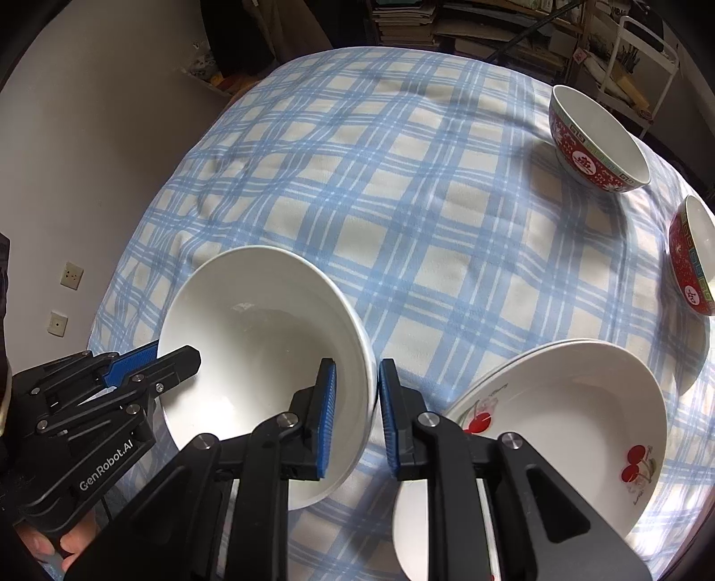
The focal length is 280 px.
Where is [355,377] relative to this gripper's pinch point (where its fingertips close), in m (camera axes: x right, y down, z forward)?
(-0.002, 0.003, 0.001)

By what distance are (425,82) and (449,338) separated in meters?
0.272

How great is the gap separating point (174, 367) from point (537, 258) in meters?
0.230

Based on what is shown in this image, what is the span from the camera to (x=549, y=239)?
0.154 meters

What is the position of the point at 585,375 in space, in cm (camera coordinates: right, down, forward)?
(13.1, 4.5, 11.3)

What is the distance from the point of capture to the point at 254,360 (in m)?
0.155

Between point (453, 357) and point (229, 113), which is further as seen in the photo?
point (229, 113)

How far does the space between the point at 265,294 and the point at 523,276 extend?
0.515ft

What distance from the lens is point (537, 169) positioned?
16.7 centimetres

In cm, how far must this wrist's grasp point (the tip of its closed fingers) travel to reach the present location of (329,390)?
3.7

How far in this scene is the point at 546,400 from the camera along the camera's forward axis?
0.409 feet

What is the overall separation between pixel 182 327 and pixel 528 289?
0.215 metres

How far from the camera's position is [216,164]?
0.869ft

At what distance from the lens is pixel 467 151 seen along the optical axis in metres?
0.188

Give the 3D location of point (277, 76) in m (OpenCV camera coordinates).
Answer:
(-0.128, -0.359, 0.329)

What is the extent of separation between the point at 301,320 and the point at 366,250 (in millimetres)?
64

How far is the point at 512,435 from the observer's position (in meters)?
0.064

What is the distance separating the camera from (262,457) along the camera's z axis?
5.9cm

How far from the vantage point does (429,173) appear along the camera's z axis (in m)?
0.185

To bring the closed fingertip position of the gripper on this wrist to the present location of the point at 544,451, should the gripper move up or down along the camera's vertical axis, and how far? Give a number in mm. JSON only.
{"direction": "down", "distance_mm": 59}

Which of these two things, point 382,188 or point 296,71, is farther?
point 296,71

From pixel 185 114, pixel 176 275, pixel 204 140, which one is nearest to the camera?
pixel 176 275

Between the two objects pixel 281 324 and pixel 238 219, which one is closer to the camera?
pixel 281 324

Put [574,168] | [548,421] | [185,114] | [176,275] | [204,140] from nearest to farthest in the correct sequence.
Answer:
[548,421] → [574,168] → [176,275] → [204,140] → [185,114]

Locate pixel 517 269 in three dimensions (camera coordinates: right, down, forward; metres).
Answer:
(0.102, -0.017, 0.153)

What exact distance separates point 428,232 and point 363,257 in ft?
0.149

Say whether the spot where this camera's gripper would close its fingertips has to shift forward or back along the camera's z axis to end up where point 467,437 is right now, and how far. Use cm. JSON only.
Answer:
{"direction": "back", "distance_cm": 5.8}
